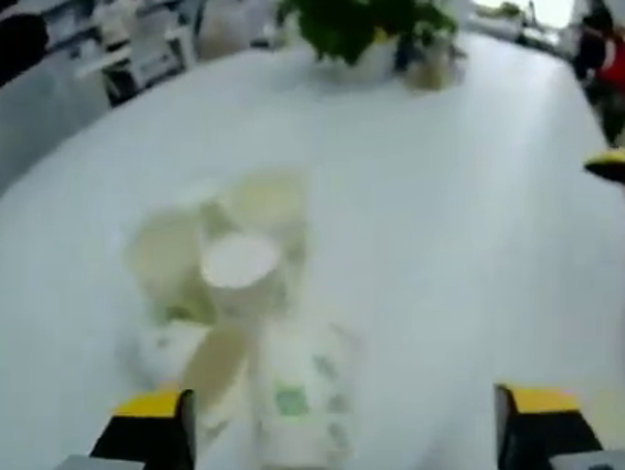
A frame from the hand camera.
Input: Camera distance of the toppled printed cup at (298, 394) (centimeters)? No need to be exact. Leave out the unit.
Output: 16
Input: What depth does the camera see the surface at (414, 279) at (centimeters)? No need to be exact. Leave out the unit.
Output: 28
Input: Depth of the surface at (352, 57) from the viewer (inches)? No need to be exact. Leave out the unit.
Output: 24
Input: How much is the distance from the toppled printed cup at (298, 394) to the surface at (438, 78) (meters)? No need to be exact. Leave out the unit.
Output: 0.69
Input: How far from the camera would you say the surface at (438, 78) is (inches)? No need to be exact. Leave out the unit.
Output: 24
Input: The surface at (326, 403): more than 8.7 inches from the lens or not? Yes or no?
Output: no
